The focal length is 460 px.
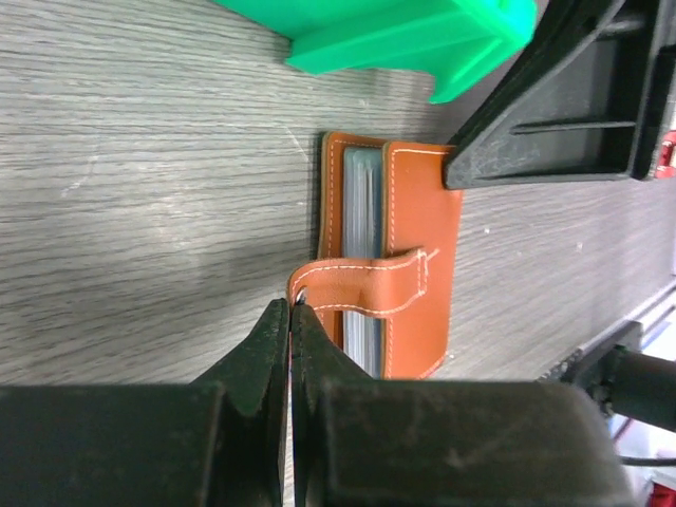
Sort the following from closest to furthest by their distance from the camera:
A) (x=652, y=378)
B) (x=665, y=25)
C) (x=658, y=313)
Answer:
(x=665, y=25) → (x=652, y=378) → (x=658, y=313)

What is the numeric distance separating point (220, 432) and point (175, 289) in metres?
0.12

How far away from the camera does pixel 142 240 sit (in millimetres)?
134

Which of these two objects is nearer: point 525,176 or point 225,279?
point 225,279

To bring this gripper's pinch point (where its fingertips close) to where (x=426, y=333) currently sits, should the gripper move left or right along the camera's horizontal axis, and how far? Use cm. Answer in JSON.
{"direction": "right", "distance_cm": 5.4}

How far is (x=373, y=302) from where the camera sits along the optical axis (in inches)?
6.32

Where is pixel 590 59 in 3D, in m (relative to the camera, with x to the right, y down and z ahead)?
(0.104, -0.080, 0.198)

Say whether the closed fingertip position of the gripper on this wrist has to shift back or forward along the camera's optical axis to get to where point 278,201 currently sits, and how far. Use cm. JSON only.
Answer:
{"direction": "forward", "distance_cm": 2.1}

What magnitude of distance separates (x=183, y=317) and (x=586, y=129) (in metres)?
0.19

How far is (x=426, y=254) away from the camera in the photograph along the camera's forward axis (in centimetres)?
18.7

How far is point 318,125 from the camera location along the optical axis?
0.18m

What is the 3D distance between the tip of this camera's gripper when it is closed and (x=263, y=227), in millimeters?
35

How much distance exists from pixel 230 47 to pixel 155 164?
47 millimetres

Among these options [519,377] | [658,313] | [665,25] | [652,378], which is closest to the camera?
[665,25]

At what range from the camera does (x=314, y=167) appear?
17.9 cm

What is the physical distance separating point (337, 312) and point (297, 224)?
0.04m

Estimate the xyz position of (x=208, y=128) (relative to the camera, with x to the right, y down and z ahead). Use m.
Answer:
(-0.042, -0.041, 0.145)

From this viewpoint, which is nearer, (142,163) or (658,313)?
(142,163)

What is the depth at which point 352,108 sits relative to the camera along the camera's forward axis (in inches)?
7.49

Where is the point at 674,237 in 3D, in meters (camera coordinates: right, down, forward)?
(0.442, -0.022, 0.641)

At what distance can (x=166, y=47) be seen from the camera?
13.2 centimetres

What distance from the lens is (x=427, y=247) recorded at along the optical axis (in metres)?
0.20

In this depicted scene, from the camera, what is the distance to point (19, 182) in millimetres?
109

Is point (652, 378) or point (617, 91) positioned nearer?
point (617, 91)

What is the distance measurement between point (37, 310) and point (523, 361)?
0.32 m

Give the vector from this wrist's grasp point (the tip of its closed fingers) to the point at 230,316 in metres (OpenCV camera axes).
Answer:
(-0.022, 0.004, 0.012)

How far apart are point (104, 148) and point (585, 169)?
20.1 cm
